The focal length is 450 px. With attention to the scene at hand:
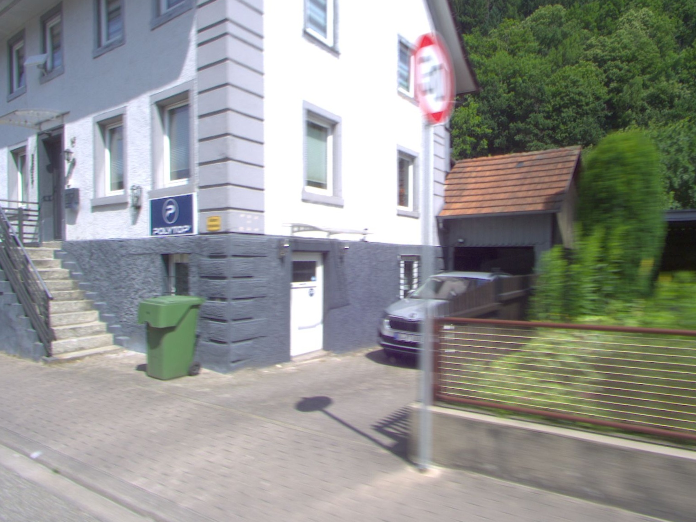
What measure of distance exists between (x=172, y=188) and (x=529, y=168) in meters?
9.61

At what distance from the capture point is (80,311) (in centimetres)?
812

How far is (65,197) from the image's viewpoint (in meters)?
9.43

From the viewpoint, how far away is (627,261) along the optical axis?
4388 mm

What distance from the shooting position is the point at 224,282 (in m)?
6.43

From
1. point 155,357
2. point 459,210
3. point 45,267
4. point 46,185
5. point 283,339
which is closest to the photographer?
point 155,357

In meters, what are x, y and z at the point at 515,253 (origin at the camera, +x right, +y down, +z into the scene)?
(6.12, -0.25, 16.32)

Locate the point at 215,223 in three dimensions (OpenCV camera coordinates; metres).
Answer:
(-1.95, -0.52, 6.65)

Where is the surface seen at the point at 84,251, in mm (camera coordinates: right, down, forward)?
(-5136, -168, 8842)

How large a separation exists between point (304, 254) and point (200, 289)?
1.92m

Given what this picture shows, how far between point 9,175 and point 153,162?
20.2 feet

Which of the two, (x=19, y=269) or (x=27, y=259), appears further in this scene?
(x=19, y=269)

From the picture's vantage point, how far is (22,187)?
1116 centimetres

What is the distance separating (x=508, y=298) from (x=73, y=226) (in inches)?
339

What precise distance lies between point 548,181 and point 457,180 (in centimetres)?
273

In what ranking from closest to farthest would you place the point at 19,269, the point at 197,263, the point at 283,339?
the point at 197,263
the point at 283,339
the point at 19,269

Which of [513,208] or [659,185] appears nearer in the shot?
[659,185]

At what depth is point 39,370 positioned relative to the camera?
21.6ft

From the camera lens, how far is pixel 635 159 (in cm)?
442

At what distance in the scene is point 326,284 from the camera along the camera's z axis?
832 centimetres

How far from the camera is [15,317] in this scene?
24.8 ft

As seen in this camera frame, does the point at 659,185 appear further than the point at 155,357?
No

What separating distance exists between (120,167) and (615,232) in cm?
841
